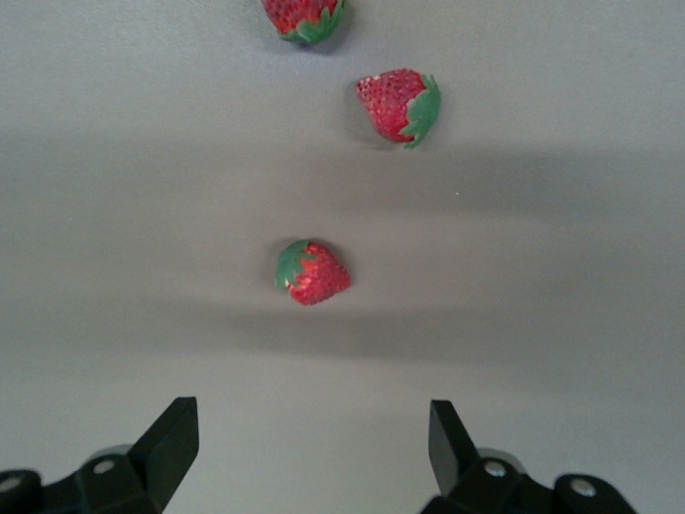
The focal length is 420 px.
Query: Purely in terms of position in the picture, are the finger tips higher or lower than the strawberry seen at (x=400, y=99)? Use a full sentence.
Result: In the picture, the finger tips appear lower than the strawberry seen at (x=400, y=99).
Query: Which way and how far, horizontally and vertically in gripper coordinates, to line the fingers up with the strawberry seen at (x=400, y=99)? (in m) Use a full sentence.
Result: Aligning the claw with the strawberry seen at (x=400, y=99) in gripper coordinates takes 0.034 m right and 0.124 m up.
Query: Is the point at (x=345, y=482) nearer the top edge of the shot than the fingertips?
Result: No.
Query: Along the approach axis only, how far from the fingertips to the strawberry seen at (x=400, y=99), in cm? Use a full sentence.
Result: The strawberry seen at (x=400, y=99) lies ahead of the gripper tips, along the gripper axis, by 2.1 cm.
